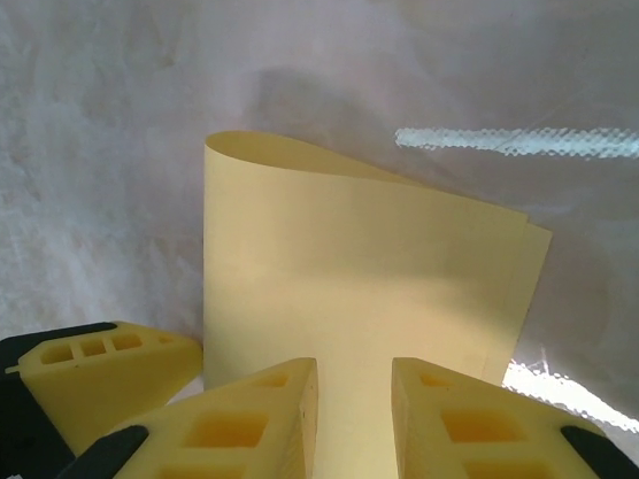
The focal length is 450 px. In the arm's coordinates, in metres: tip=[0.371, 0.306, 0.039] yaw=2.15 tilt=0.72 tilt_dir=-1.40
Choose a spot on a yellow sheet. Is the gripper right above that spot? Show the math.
Yellow sheet: at (344, 263)
Spot straight below the gripper: (416, 336)
Offset right in the image ≈ -0.017 m
Offset up in the image ≈ 0.018 m
Image right, in the arm's axes = (cos(yaw), sin(yaw)) = (cos(2.15), sin(2.15)) = (-0.547, 0.837)
Image up, in the arm's axes = (-sin(yaw), cos(yaw)) = (-0.837, -0.547)
Move = offset right · image right + offset up · image up = -0.017 · (-0.547, 0.837) + 0.018 · (-0.837, -0.547) = (-0.006, -0.024) m
Goal = tip + move = (0.371, 0.306) + (-0.006, -0.024) = (0.365, 0.282) m
Length of the move = √((-0.006)² + (-0.024)²) = 0.025 m
Lined up (within 0.02 m)? 0.025 ≥ 0.02, so no
